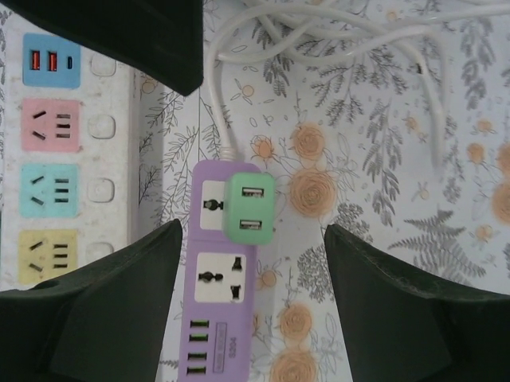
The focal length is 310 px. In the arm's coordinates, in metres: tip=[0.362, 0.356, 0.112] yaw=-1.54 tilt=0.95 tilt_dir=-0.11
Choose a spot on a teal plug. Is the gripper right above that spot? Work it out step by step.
Teal plug: at (249, 202)
Where the gripper would land: (245, 227)
Gap right in the image: about 0.002 m
Gap up in the image: about 0.014 m
Image right, in the arm's axes = (cos(yaw), sin(yaw)) = (cos(-1.54), sin(-1.54)) = (0.031, -1.000)
Image up, in the arm's axes = (-sin(yaw), cos(yaw)) = (1.000, 0.031)
Move = gap right * image right + gap up * image up = 0.002 * (0.031, -1.000) + 0.014 * (1.000, 0.031) = (0.014, -0.002) m
New position = tip + move = (0.362, 0.356) + (0.014, -0.002) = (0.376, 0.354) m
Distance to move = sqrt(0.014^2 + (-0.002)^2) = 0.014 m
Lined up (within 0.02 m)? 0.014 < 0.02, so yes
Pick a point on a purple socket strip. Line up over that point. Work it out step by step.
Purple socket strip: at (215, 352)
Where the gripper would land: (245, 227)
Gap right in the image: about -0.013 m
Gap up in the image: about -0.088 m
Image right, in the arm's axes = (cos(yaw), sin(yaw)) = (cos(-1.54), sin(-1.54)) = (0.031, -1.000)
Image up, in the arm's axes = (-sin(yaw), cos(yaw)) = (1.000, 0.031)
Move = gap right * image right + gap up * image up = -0.013 * (0.031, -1.000) + (-0.088) * (1.000, 0.031) = (-0.088, 0.010) m
New position = tip + move = (0.362, 0.356) + (-0.088, 0.010) = (0.274, 0.366) m
Distance to move = sqrt((-0.088)^2 + 0.010^2) = 0.089 m
Lined up before moving (within 0.02 m)? 0.089 >= 0.02, so no
